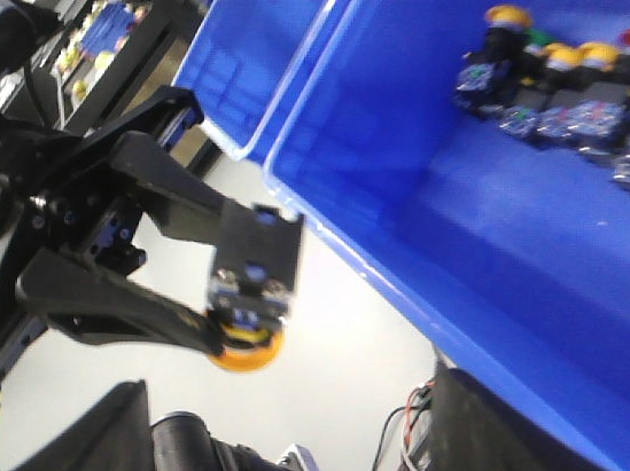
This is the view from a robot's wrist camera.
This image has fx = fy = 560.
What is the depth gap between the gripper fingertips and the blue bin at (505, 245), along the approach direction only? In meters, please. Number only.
0.353
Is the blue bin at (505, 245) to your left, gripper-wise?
No
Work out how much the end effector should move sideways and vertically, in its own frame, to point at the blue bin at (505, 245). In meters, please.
right: 0.184, then down: 0.083
